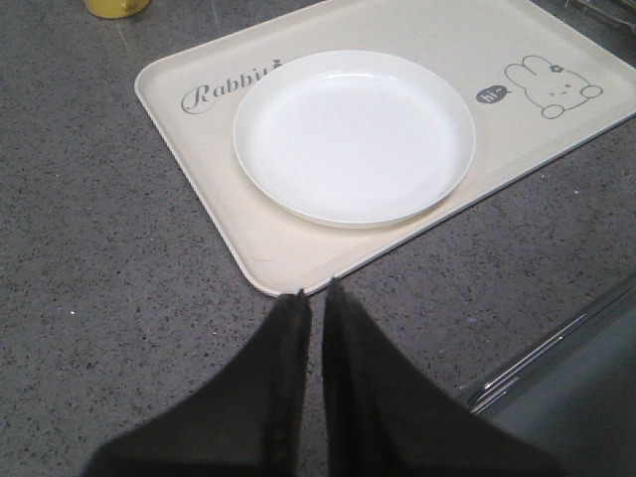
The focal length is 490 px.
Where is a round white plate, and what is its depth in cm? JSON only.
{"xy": [354, 138], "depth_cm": 38.7}
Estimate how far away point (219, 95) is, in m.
0.422
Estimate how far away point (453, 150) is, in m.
0.372
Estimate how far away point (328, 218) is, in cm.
33.0
